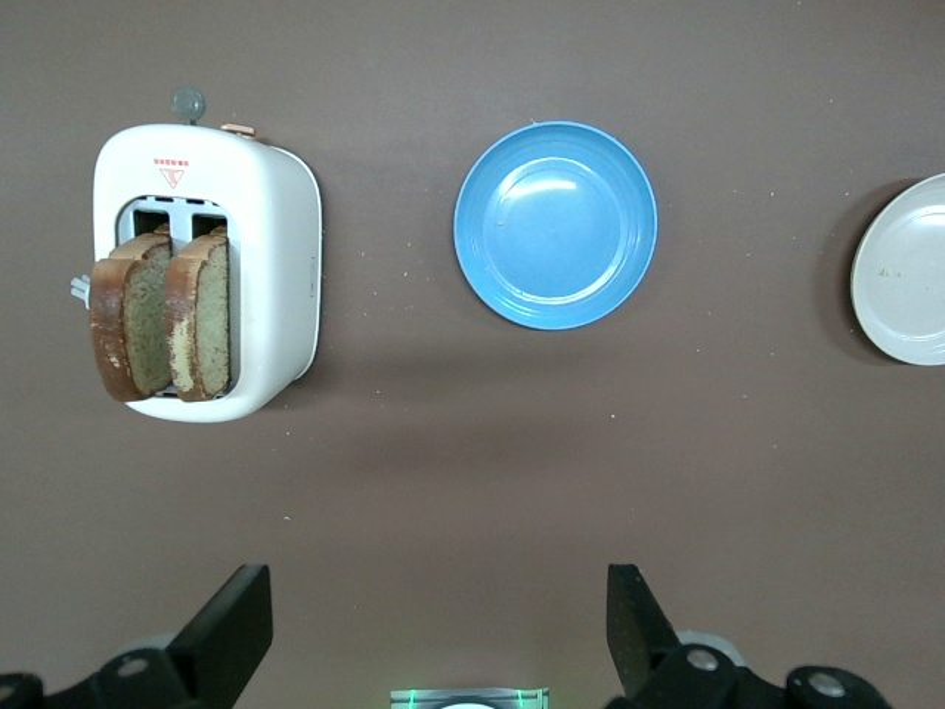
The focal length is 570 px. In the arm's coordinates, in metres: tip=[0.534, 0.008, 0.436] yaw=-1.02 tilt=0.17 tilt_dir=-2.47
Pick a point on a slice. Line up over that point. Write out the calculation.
Slice: at (126, 291)
Where the gripper would land: (458, 312)
Gap right in the image ~ -0.205 m
Gap up in the image ~ 0.059 m
Image right, in the arm's axes = (cos(yaw), sin(yaw)) = (cos(-1.02), sin(-1.02)) = (0.523, -0.852)
Image up, in the arm's axes = (-sin(yaw), cos(yaw)) = (0.852, 0.523)
Move = gap right * image right + gap up * image up = -0.205 * (0.523, -0.852) + 0.059 * (0.852, 0.523) = (-0.057, 0.206) m
Goal = tip + move = (0.534, 0.008) + (-0.057, 0.206) = (0.477, 0.214) m
Distance to move = sqrt((-0.057)**2 + 0.206**2) = 0.214 m
Lined up to begin with (within 0.02 m)? 0.214 >= 0.02, so no
